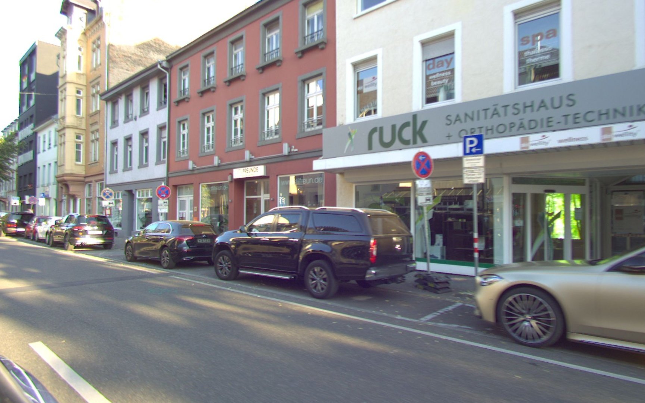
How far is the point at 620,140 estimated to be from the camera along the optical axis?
270 inches

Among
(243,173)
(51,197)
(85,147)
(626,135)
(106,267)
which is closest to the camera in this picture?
(626,135)

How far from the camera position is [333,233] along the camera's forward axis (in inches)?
279

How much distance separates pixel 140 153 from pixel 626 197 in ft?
78.0

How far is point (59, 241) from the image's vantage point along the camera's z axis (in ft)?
57.2

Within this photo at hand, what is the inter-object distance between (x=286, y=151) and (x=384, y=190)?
3845 mm

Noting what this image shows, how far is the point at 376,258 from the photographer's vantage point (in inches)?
253

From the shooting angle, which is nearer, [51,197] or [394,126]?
[394,126]

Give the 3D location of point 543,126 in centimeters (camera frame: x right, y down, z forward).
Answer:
(435, -143, 725)

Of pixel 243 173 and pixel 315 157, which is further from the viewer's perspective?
pixel 243 173

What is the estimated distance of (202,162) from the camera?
18.0 metres

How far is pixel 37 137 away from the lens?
40.4m

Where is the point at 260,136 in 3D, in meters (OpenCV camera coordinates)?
(-2.50, -2.58, 15.16)

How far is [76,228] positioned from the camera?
16.6 meters

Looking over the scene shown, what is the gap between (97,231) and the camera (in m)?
16.9

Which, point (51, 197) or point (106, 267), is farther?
point (51, 197)

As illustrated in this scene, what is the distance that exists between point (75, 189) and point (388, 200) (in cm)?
2810

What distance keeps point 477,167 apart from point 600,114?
223cm

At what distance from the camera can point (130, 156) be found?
2373cm

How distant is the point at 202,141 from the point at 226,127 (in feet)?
7.13

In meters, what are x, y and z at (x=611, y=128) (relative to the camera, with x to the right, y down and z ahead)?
(5.12, -1.26, 6.52)

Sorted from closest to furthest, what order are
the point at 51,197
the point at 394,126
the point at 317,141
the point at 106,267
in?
the point at 394,126 → the point at 106,267 → the point at 317,141 → the point at 51,197

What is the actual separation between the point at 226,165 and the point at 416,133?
9.96m
